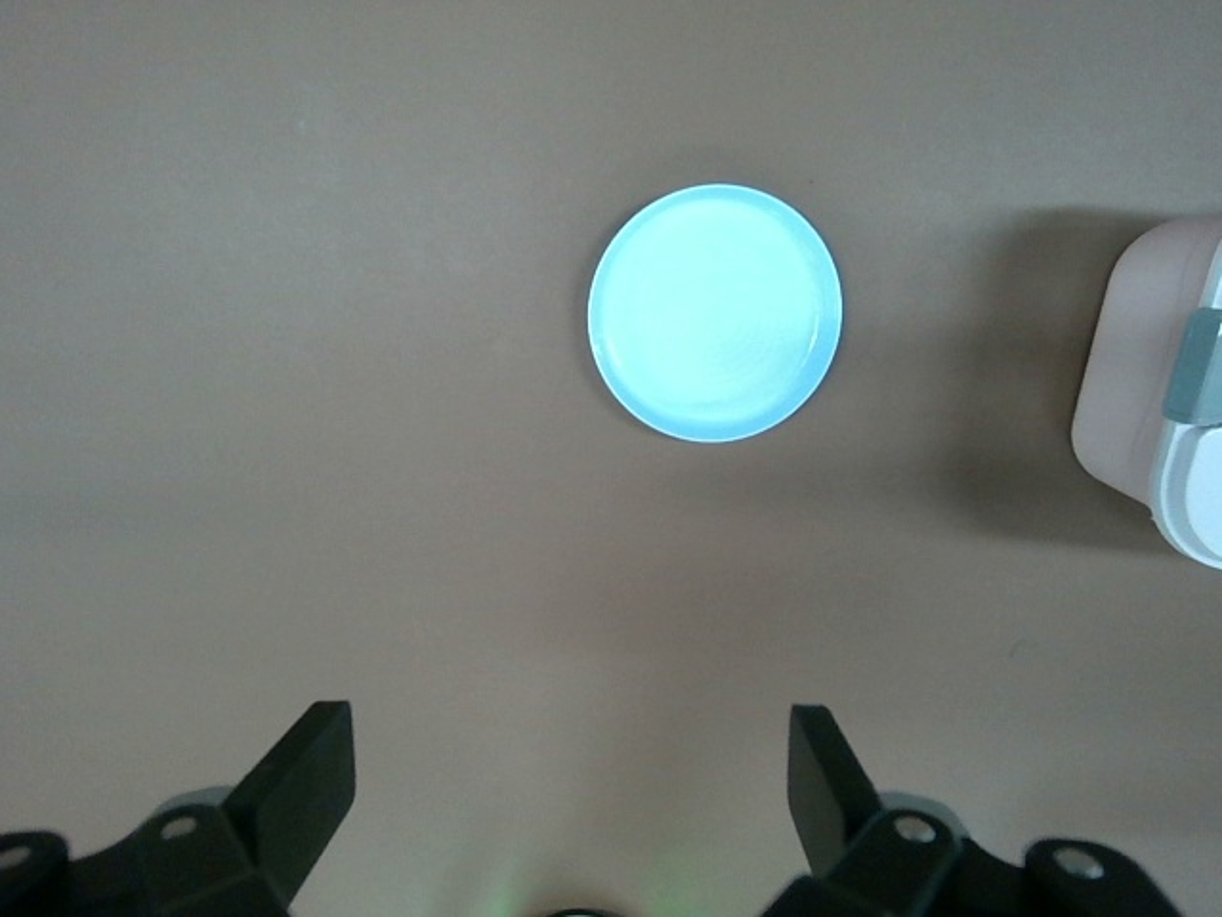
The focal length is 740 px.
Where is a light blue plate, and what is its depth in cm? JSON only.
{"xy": [715, 295], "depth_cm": 55.2}
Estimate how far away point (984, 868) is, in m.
0.104
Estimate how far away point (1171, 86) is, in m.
0.519
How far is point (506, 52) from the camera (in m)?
0.517
